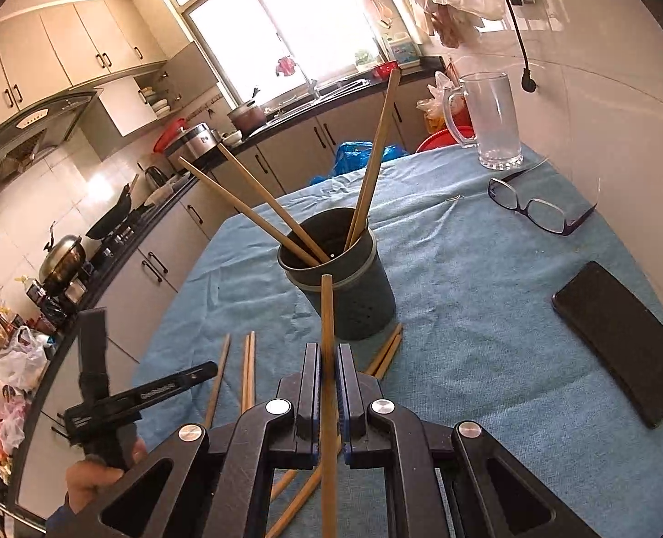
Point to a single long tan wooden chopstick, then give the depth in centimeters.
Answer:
[327, 319], 13.5 centimeters

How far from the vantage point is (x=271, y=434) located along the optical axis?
0.07m

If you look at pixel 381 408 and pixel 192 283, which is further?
pixel 192 283

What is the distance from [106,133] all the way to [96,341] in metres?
1.72

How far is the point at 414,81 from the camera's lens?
1.09m

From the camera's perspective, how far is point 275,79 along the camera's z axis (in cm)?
167.1

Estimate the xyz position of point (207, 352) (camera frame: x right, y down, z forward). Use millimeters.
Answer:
(-163, 110, 334)

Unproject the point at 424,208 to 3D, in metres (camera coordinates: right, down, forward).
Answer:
(0.129, -0.084, 0.369)

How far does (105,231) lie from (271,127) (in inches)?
40.45

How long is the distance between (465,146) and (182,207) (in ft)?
4.32

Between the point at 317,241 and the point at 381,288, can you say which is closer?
the point at 381,288

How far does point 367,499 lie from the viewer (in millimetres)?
148

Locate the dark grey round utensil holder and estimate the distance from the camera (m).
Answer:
(351, 300), 0.225 m

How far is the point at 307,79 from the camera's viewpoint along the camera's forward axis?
1525 millimetres

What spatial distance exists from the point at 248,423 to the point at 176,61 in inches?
93.83

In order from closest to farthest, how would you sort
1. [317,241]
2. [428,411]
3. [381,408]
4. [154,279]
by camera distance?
[381,408] < [428,411] < [317,241] < [154,279]

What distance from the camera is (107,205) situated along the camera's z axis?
4.254 feet

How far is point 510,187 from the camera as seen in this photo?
0.921 feet

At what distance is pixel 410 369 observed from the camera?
0.712 feet
